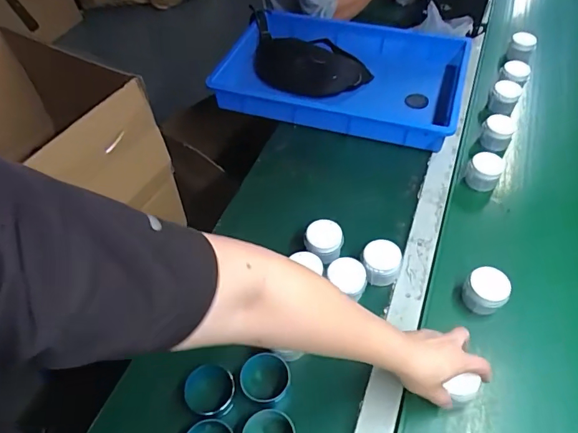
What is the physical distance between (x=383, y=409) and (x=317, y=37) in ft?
3.10

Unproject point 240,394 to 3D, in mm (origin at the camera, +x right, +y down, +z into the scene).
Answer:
(-68, 249, 619)

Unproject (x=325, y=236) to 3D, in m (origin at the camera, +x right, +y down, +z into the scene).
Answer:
(0.062, 0.034, 0.761)

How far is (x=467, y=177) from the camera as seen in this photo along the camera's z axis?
89.4cm

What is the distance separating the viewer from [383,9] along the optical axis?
1.39 m

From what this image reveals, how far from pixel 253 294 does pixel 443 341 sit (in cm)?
31.4

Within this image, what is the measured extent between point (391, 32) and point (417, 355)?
0.91m

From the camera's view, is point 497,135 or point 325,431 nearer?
point 325,431

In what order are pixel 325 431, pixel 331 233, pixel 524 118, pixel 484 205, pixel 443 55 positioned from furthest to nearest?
1. pixel 443 55
2. pixel 524 118
3. pixel 484 205
4. pixel 331 233
5. pixel 325 431

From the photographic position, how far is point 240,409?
61.1 cm

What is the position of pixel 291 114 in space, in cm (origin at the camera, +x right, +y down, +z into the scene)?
(0.6, -23.1, 101.7)

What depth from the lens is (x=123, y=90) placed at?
2.733 ft

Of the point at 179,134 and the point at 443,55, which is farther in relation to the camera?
the point at 179,134

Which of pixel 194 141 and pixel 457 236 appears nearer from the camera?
pixel 457 236

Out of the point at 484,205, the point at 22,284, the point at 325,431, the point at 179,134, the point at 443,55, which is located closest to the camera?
the point at 22,284

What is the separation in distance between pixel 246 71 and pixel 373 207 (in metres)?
0.60

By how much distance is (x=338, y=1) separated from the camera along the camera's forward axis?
4.117 ft

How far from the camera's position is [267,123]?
4.179 feet

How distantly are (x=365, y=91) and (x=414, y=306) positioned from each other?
1.928ft

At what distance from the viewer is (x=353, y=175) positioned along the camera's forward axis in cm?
96.6

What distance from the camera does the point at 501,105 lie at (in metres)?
1.02

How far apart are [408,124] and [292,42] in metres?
0.40

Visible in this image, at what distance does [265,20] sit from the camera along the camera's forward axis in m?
1.26
